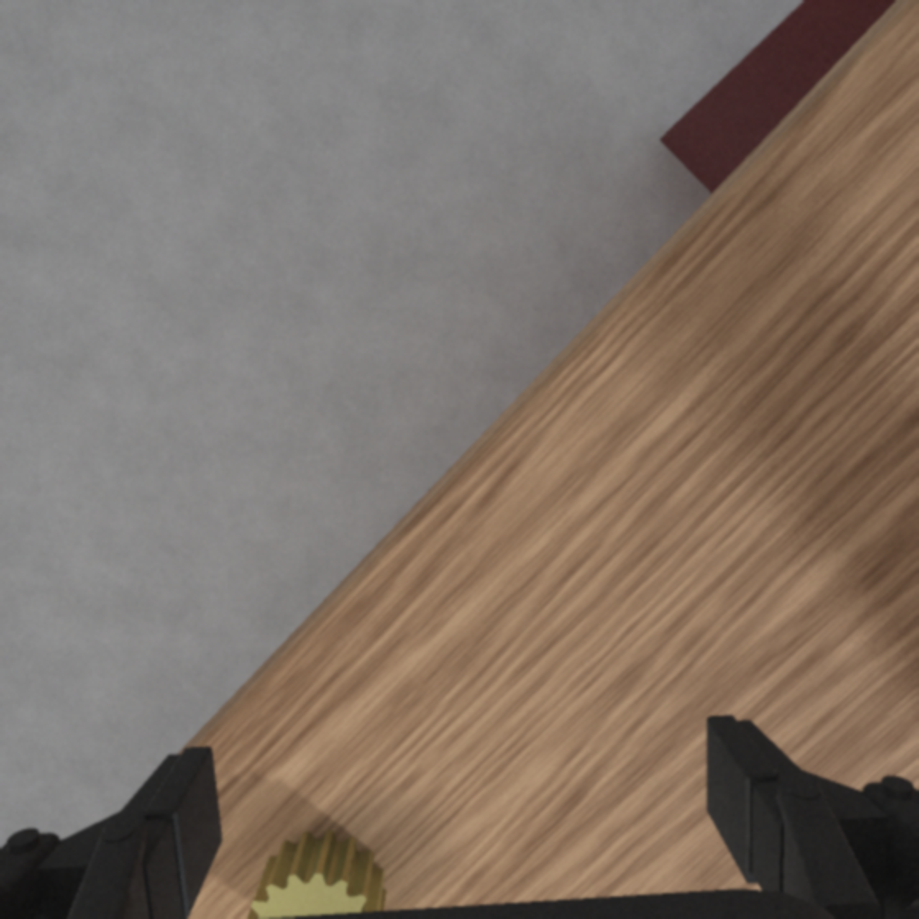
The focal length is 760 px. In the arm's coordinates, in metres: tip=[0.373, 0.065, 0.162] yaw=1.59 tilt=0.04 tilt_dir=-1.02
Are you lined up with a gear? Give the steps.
Gear: at (319, 880)
Spot straight below the gripper: (464, 581)
Offset right in the image: about -0.055 m
Offset up in the image: about -0.097 m
Image right, in the arm's axes = (cos(yaw), sin(yaw)) = (cos(1.59), sin(1.59)) = (-0.019, 1.000)
Image up, in the arm's axes = (-sin(yaw), cos(yaw)) = (-1.000, -0.019)
Move = offset right * image right + offset up * image up = -0.055 * (-0.019, 1.000) + (-0.097) * (-1.000, -0.019) = (0.098, -0.053) m
New position = tip + move = (0.373, 0.065) + (0.098, -0.053) = (0.471, 0.012) m
Distance to move = sqrt(0.098^2 + (-0.053)^2) = 0.111 m
Lined up (within 0.02 m)? 0.111 >= 0.02, so no
